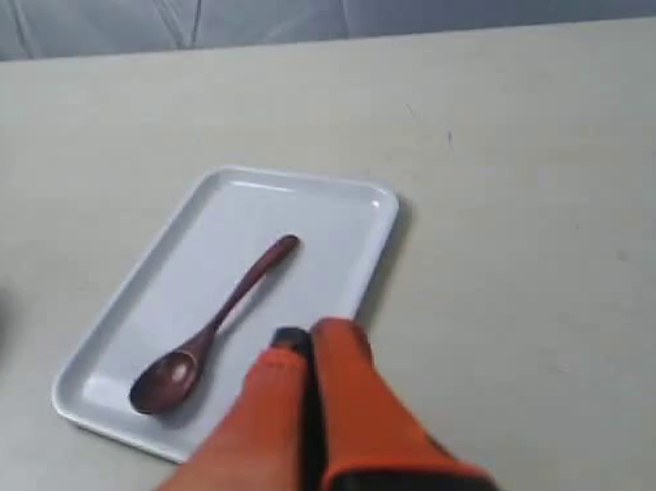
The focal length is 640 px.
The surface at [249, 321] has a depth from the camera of 0.486 m.
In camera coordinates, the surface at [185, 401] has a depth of 0.449 m.
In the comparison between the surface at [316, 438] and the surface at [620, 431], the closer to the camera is the surface at [316, 438].
